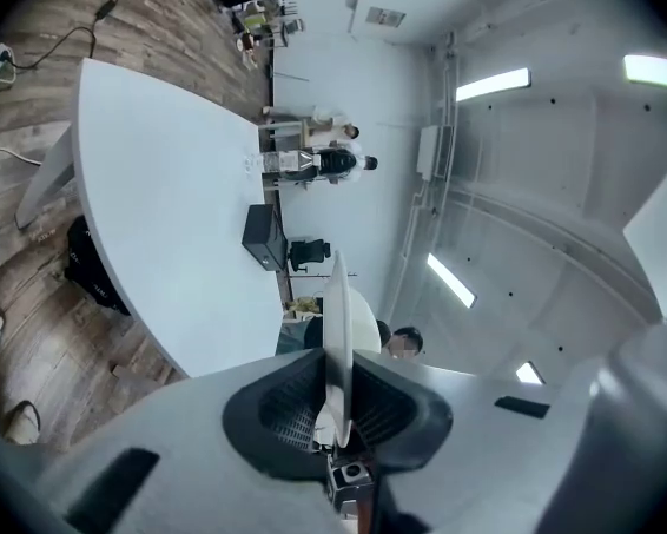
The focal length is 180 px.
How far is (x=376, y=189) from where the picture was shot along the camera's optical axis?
3419 mm

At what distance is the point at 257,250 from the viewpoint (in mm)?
507

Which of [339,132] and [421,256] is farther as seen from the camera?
[421,256]

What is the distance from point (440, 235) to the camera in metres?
3.61

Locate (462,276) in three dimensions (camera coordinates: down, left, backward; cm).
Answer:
(20.2, -258.6, -312.4)

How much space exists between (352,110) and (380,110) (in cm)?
51.5

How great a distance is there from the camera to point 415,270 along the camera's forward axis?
13.432ft

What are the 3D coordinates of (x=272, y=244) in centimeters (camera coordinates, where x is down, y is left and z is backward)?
(-7.0, 19.0, -53.8)

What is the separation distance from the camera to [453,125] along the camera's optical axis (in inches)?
78.97

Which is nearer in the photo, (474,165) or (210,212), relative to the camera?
(210,212)

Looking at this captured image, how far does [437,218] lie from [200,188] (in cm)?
340.5

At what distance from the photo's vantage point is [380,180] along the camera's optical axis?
10.940 feet

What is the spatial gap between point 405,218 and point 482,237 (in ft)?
5.50

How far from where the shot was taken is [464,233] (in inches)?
114.76

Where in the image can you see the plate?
(338,340)

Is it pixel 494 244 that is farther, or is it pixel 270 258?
pixel 494 244

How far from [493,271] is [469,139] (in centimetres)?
226.2

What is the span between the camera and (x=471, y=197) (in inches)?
90.64
